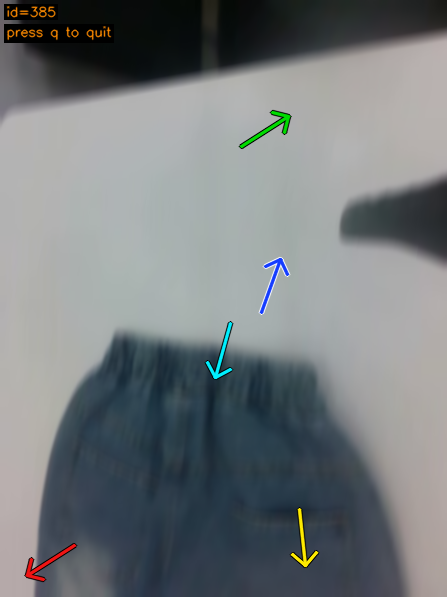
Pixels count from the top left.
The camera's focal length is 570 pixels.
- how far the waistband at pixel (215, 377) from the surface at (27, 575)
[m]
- Estimated: 0.361 m.
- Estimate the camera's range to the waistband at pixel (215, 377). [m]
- Approximately 0.526 m.
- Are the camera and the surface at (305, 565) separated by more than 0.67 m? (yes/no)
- No.
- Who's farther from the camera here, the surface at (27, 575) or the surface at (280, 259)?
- Farther: the surface at (27, 575)
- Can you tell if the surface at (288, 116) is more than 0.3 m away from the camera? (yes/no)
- Yes.
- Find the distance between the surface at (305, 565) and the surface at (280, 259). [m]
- 0.263 m
